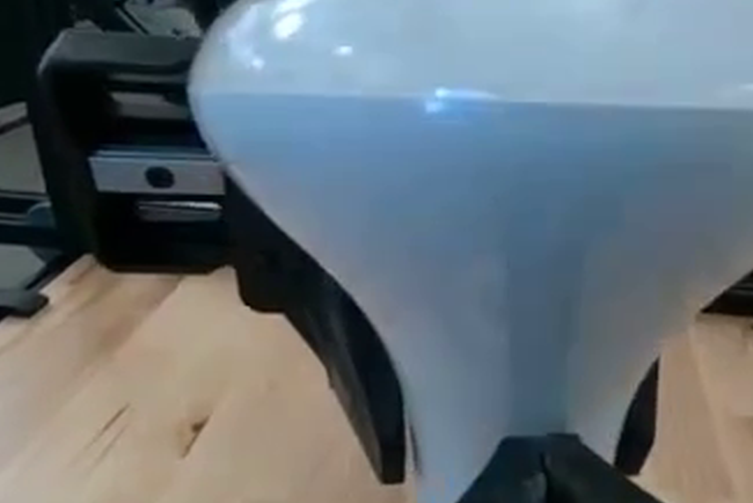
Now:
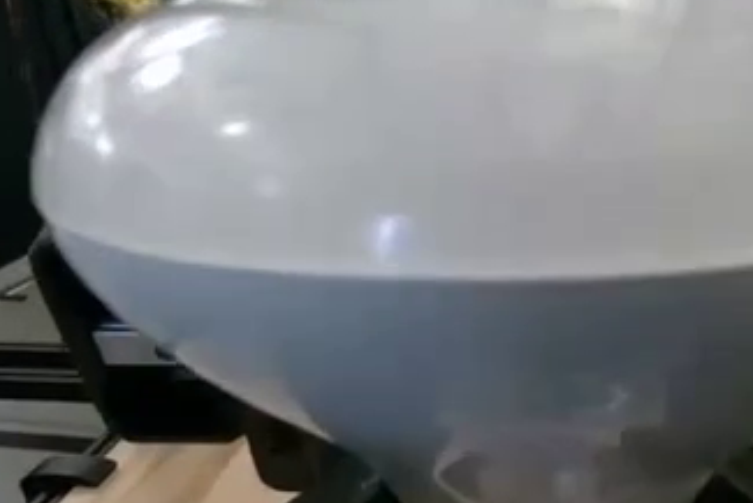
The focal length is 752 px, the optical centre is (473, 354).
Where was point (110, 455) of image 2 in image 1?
[43, 291]
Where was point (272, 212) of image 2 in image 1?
out of view
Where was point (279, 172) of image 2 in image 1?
out of view
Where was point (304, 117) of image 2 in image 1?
out of view
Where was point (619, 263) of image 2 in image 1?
out of view
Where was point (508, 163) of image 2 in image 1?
out of view
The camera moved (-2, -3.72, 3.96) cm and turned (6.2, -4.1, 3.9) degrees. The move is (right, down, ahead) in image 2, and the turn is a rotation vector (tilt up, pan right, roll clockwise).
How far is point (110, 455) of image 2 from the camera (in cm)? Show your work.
Same point in image 1: (43, 291)
Lens distortion: small
Without the rotation = (43, 291) rotated by (-6.2, 4.1, -3.9) degrees = (112, 400)
Shift in y = 400 - 455 = -55 px
Pixels from centre = 400 - 354 = 46 px
Depth = (focal length · move down - pixels from centre · move ahead) / shift = (752 · (-3.72) - 46 · 3.96) / (-55) = (-2797.44 - 182.16) / (-55) = -2979.6 / (-55) = 54.2 cm
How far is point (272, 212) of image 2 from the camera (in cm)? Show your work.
Same point in image 1: out of view, so can't triangulate
Depth ≈ 5.7 cm
